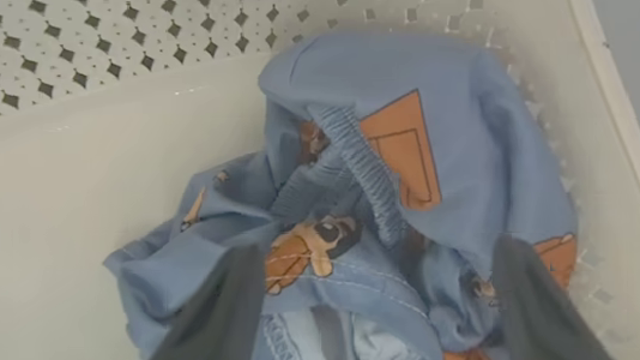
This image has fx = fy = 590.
**Question:** I want to know how far the surface at (x=203, y=231) is from the camera. Use inches. No need to be exact. Just the number.
**Answer:** 8

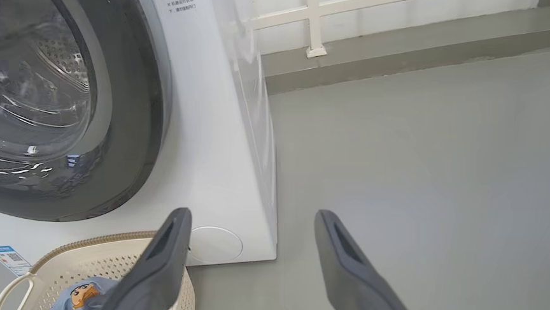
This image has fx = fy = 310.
**Question:** I want to know how far the surface at (x=336, y=185) is from the camera. Use inches. No need to be exact. Just the number.
**Answer:** 28

